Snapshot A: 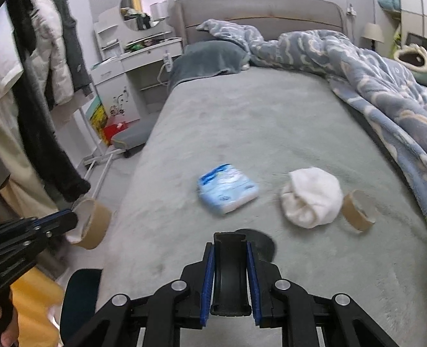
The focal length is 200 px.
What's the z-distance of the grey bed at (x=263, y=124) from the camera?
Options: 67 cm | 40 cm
40 cm
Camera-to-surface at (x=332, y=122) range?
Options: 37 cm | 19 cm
37 cm
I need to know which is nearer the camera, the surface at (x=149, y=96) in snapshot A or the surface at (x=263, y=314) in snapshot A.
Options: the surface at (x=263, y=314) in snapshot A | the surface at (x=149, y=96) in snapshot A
the surface at (x=263, y=314) in snapshot A
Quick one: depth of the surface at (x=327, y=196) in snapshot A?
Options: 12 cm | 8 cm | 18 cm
18 cm
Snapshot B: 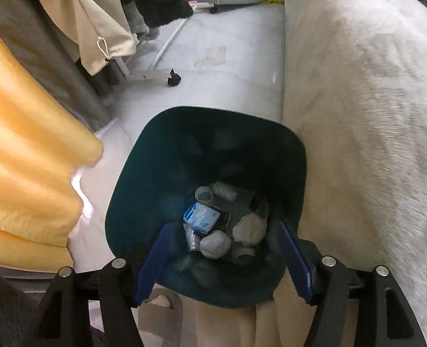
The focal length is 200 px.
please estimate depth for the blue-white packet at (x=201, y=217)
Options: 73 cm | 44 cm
44 cm
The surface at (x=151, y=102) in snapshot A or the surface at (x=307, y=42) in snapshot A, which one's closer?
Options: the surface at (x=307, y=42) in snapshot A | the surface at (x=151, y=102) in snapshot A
the surface at (x=307, y=42) in snapshot A
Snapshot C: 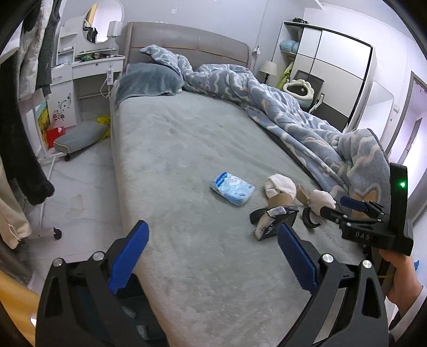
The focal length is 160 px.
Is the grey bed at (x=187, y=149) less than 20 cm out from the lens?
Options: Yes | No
No
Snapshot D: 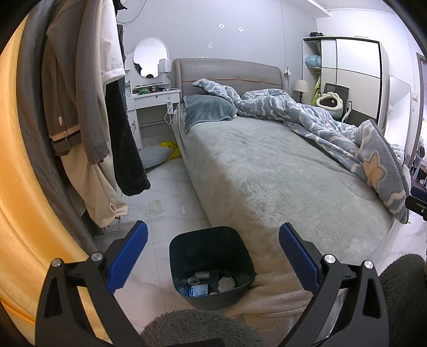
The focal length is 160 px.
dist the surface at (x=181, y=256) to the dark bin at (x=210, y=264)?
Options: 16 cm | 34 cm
16 cm
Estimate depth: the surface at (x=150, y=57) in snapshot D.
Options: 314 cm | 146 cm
146 cm
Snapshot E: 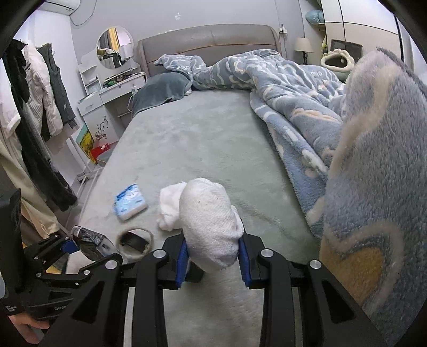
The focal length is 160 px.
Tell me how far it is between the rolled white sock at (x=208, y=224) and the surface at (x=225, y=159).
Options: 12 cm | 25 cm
25 cm
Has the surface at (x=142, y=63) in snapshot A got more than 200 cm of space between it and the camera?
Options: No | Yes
No
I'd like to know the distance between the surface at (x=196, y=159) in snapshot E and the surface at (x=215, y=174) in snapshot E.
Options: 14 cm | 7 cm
7 cm
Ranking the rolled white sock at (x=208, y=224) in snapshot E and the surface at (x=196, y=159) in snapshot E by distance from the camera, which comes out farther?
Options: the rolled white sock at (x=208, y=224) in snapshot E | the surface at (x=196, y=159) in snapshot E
the surface at (x=196, y=159) in snapshot E
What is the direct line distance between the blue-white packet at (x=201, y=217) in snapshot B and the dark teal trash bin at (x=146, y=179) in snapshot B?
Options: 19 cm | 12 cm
19 cm
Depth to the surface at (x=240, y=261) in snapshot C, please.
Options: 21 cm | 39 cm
21 cm
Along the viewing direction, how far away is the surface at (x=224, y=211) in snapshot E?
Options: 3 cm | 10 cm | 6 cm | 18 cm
10 cm
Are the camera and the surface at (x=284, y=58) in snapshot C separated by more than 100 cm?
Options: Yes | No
Yes
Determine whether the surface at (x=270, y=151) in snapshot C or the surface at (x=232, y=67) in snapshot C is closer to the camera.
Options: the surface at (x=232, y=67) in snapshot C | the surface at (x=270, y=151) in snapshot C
the surface at (x=270, y=151) in snapshot C
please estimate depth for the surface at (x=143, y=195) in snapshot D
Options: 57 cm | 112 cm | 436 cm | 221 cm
112 cm
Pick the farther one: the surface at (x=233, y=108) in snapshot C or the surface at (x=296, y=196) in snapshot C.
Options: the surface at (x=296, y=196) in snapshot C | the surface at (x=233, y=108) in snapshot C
the surface at (x=233, y=108) in snapshot C
